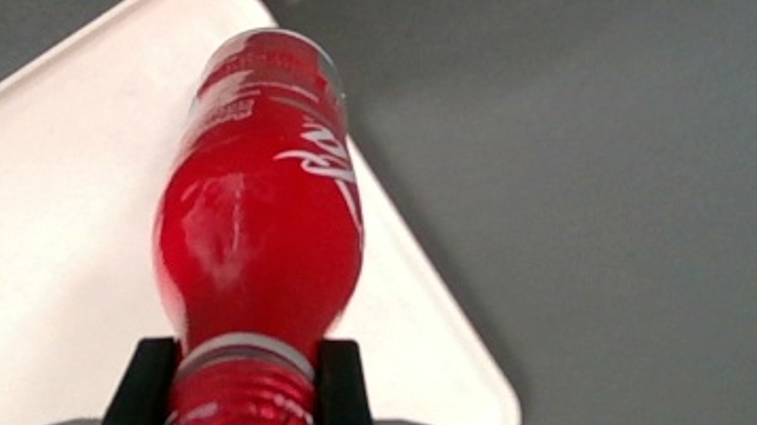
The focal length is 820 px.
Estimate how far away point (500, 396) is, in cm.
36.1
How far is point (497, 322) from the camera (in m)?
0.357
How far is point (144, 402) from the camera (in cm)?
12.8
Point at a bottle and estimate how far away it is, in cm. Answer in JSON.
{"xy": [256, 233], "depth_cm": 16.4}
